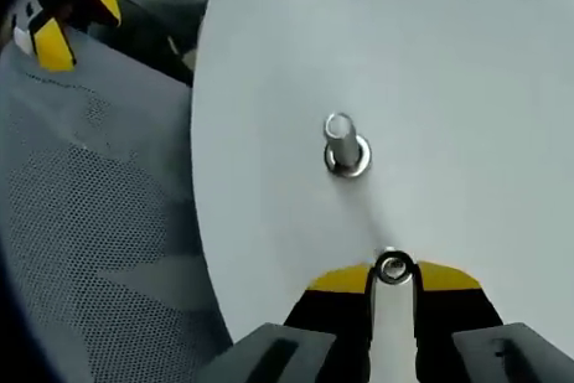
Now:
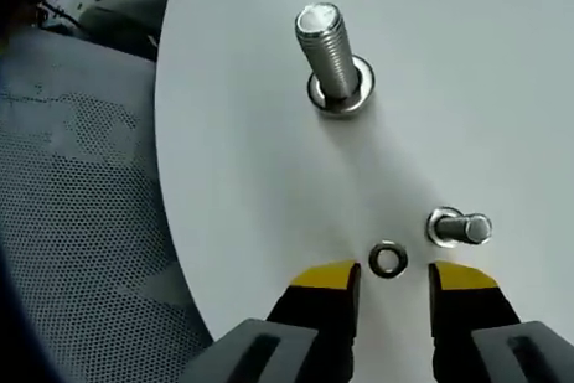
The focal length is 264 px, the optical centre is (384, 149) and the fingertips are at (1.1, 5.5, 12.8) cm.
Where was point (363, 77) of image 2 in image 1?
[364, 152]
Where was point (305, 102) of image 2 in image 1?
[320, 162]
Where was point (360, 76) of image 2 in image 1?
[361, 152]
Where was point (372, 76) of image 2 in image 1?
[370, 152]
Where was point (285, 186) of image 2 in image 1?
[300, 221]
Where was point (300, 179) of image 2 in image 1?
[311, 217]
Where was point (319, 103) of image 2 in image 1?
[330, 166]
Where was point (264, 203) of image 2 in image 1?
[283, 231]
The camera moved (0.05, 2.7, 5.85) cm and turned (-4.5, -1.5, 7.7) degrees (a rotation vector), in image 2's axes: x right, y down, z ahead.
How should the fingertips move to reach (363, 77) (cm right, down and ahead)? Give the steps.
In image 1: (364, 152)
Lens distortion: small
Corrected for the turn = (364, 152) rotated by (4.5, 1.5, -7.7) degrees = (370, 134)
Disparity in y = 134 - 77 = 57 px
Pixels from centre = 134 - 149 = -15 px
Depth = (focal length * move down - pixels from centre * move ahead) / disparity = (264 * 2.7 - (-15) * 5.85) / 57 = (712.8 - (-87.75)) / 57 = 800.55 / 57 = 14.0 cm
Right of the camera ~ -1.1 cm
Down from the camera ~ -4.0 cm
From the fingertips = (right, down, depth) - fingertips = (-1.1, -4.0, 14.0) - (1.1, 5.5, 12.8) = (-2.2, -9.5, 1.2) cm
Would the fingertips close on that exact spot? no
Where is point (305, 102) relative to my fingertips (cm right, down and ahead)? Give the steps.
In image 1: (320, 162)
Lens distortion: too large to triangulate
Estimated depth ~ 15.1 cm
Right of the camera ~ -4.7 cm
Down from the camera ~ -2.9 cm
From the fingertips = (right, down, depth) - fingertips = (-4.7, -2.9, 15.1) - (1.1, 5.5, 12.8) = (-5.8, -8.4, 2.3) cm
Would the fingertips close on that exact spot? no
